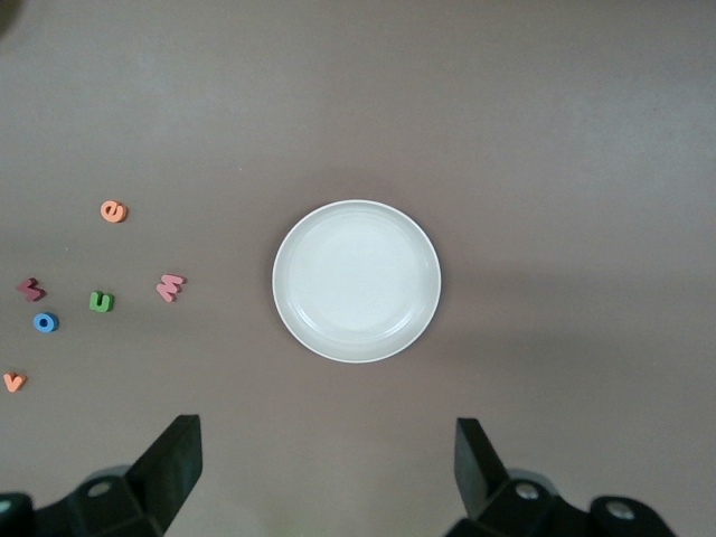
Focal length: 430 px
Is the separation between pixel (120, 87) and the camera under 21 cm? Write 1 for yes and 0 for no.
0
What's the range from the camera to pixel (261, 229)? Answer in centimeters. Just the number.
52.1
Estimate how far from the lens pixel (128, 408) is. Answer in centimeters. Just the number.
57.6
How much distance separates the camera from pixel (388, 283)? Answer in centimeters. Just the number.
53.1
